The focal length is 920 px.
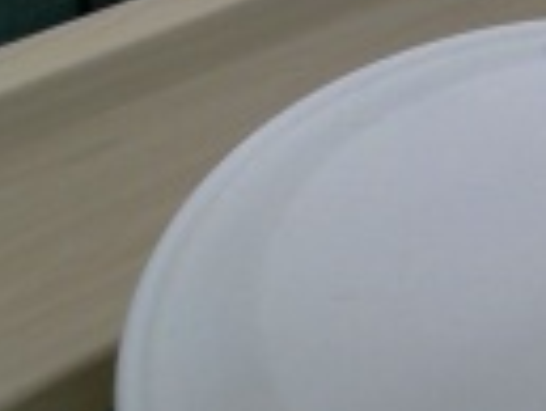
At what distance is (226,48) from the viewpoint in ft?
1.385

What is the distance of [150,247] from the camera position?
328mm

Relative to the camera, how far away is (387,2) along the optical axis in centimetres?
43.6

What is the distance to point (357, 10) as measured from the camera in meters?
0.432

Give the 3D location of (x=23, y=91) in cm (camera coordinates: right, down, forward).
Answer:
(-9.9, -4.6, 41.7)

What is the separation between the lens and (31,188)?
36.3 centimetres

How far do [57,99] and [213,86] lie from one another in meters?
0.063

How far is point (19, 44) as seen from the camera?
448mm

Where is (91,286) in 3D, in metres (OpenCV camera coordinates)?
(-0.057, 0.027, 0.318)

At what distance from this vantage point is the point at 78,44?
17.32 inches

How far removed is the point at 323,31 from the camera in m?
0.423

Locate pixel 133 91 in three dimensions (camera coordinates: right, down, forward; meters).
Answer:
(-0.054, -0.046, 0.404)

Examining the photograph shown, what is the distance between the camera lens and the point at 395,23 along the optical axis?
1.376 feet
